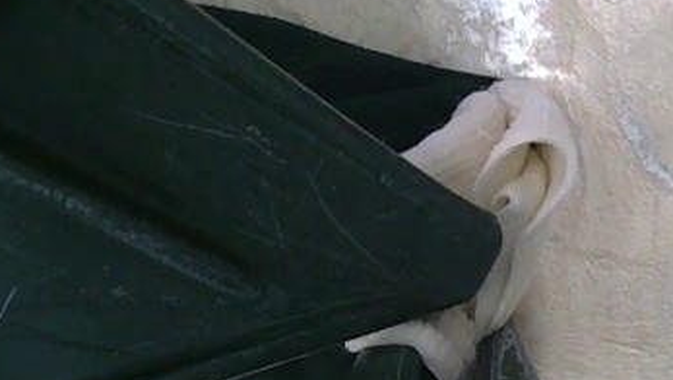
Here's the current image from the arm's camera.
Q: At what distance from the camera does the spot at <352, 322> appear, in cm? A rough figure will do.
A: 11 cm or so.
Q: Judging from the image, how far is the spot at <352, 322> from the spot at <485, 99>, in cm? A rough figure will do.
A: I'd say 5 cm.
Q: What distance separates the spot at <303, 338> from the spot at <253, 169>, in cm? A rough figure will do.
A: Best guess: 2 cm.
